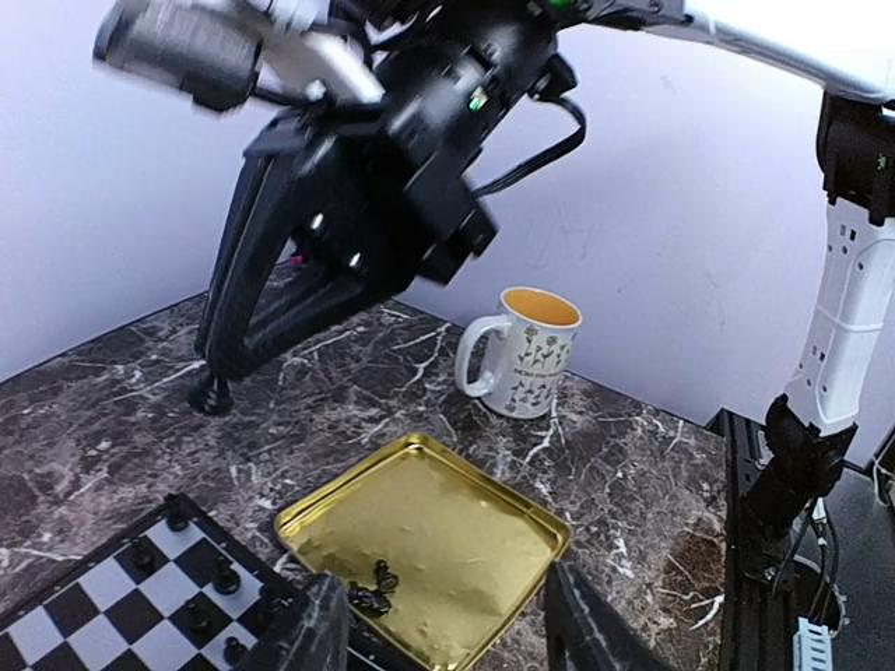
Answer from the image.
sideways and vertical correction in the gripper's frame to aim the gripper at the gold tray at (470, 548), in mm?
The alignment correction needed for the gold tray at (470, 548) in the gripper's frame is 23 millimeters to the right and 203 millimeters down.
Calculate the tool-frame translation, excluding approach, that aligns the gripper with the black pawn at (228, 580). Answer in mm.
To line the gripper up with the black pawn at (228, 580) in its own frame, it should move 135 millimeters to the left and 161 millimeters down.
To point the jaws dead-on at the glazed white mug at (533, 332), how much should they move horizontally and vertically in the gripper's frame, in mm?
The alignment correction needed for the glazed white mug at (533, 332) in the gripper's frame is 88 millimeters to the right and 90 millimeters down.
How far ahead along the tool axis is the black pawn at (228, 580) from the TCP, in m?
The remaining forward travel before the fingers are even with the black pawn at (228, 580) is 0.11 meters.
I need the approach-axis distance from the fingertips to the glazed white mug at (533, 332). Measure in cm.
The remaining forward travel before the fingers are even with the glazed white mug at (533, 332) is 35 centimeters.
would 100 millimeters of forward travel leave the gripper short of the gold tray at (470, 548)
Yep.
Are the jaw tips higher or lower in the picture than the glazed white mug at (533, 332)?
In the picture, the jaw tips appear lower than the glazed white mug at (533, 332).
